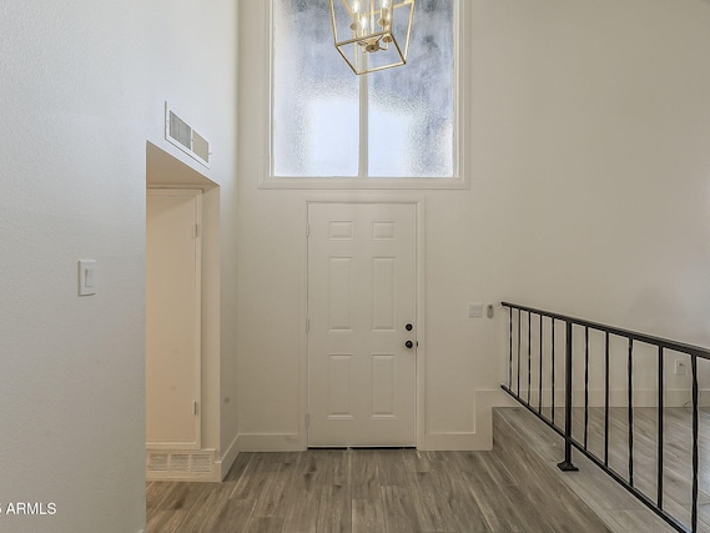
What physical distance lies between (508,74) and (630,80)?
1075 mm

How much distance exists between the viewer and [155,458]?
120 inches

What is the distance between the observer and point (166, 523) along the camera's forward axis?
248 centimetres

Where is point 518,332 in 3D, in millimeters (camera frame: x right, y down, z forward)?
(1378, 556, 3388)

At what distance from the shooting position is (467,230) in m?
3.51

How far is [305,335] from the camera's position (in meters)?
3.51

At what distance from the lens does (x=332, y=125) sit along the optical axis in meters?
3.65

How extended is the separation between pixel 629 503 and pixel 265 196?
316cm

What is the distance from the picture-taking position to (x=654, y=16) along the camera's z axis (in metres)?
3.49

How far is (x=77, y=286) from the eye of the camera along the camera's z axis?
136 cm

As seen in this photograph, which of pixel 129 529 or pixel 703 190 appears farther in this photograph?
pixel 703 190

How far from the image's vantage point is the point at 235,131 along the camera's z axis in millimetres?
3423

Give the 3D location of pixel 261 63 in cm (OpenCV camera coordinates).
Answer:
(-80, -175, 353)

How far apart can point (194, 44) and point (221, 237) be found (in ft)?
4.13

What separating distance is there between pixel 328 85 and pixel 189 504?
3425 mm

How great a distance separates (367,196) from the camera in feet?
11.6

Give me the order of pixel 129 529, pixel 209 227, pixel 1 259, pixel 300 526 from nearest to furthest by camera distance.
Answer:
pixel 1 259, pixel 129 529, pixel 300 526, pixel 209 227

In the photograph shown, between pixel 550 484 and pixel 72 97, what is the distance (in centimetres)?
292

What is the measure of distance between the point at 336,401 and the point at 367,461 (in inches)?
21.3

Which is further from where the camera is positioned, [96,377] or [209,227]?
[209,227]

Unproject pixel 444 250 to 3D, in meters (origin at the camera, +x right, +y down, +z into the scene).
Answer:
(0.78, -0.14, 3.50)

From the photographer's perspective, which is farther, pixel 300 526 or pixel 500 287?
pixel 500 287

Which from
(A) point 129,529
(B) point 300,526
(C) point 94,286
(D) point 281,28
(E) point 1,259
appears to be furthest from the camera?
(D) point 281,28
